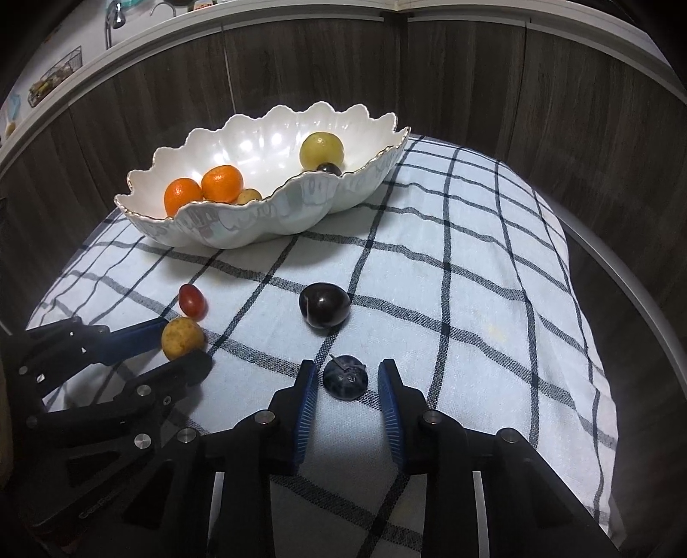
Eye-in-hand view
Exceeds 6 centimeters in width: the dark purple round fruit seen at (325,303)?
Answer: No
What's the as-the-crow-flies distance from the white scalloped bowl seen at (263,148) to the red cherry tomato seen at (192,301)? Tell me briefly.
Answer: Roughly 25.2 centimeters.
how far away is the white scalloped bowl seen at (263,148) from the camera in this shot
Tell me briefly.
Answer: Somewhere near 30.0 centimeters.
Which is closer to where the photo was taken from, the checked cloth seen at (451,262) or the dark purple round fruit seen at (325,303)? Tell me briefly.
Answer: The dark purple round fruit is closest.
